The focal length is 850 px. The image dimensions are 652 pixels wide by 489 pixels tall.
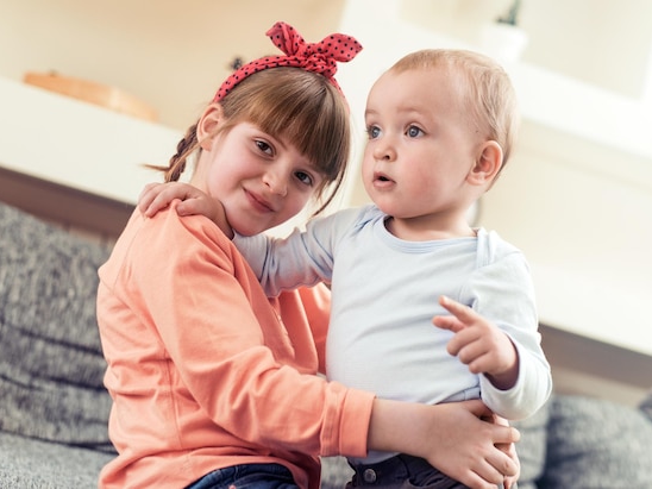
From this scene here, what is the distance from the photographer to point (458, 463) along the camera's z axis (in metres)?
0.93

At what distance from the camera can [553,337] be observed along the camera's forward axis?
2.61m

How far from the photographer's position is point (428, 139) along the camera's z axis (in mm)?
1005

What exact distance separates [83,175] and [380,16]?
85 cm

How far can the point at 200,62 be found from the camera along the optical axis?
2377 millimetres

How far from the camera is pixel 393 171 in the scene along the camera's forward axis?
3.32 ft

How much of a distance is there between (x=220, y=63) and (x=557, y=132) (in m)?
0.96

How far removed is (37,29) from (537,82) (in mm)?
1360

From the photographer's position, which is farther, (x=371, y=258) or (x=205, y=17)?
(x=205, y=17)

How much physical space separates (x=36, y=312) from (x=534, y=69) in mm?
1428

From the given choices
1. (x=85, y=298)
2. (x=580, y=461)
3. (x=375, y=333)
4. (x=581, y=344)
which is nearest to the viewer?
(x=375, y=333)

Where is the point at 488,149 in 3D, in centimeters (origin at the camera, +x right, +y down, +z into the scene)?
(20, -12, 104)

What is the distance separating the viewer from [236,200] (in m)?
1.10

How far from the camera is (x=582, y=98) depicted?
2.32 m

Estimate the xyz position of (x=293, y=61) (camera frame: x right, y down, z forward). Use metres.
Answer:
(-0.05, -0.26, 1.19)

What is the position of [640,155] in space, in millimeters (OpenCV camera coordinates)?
(868, -246, 2343)

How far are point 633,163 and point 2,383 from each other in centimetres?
178

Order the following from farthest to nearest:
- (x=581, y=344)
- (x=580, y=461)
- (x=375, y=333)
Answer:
(x=581, y=344), (x=580, y=461), (x=375, y=333)

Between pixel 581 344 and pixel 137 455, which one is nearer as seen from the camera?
pixel 137 455

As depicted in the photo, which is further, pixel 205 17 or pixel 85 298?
pixel 205 17

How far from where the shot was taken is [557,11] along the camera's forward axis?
2653 millimetres

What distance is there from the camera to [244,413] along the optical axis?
0.94m

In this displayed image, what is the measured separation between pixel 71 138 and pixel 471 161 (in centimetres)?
127
